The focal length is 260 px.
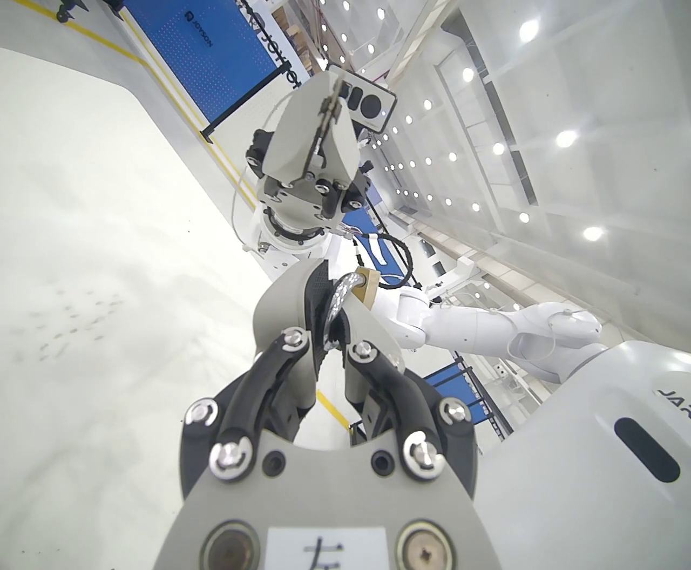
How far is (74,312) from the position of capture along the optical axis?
0.236 m

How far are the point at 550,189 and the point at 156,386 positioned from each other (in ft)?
19.160

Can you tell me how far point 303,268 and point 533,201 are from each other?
20.332 ft

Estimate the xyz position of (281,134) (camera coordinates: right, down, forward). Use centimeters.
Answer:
(-2.9, -8.1, 13.8)

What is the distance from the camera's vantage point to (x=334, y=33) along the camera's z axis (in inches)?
214.71

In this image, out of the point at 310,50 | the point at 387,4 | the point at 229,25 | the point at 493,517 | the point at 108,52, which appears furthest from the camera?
the point at 310,50

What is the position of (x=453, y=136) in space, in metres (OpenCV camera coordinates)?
(2.556, -3.212, 5.476)

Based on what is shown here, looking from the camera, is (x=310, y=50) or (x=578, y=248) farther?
(x=310, y=50)

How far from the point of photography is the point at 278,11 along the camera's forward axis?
4732 mm

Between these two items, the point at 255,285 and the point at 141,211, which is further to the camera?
the point at 255,285

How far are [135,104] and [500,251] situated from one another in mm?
6976

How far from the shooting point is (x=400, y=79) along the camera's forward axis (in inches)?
225.69

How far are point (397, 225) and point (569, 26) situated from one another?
487.2cm

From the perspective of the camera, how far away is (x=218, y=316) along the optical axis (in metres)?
0.439

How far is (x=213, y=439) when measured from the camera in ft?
0.220

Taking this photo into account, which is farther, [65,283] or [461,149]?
[461,149]

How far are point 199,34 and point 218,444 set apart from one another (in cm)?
346.7

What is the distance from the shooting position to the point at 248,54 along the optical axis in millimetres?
2338

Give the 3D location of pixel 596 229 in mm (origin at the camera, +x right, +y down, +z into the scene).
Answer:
(4210, -892, 3913)

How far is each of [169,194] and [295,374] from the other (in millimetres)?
538

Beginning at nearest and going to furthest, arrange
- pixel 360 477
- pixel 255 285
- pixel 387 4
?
pixel 360 477, pixel 255 285, pixel 387 4

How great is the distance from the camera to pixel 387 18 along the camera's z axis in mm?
4469

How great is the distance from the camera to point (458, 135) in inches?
211.21
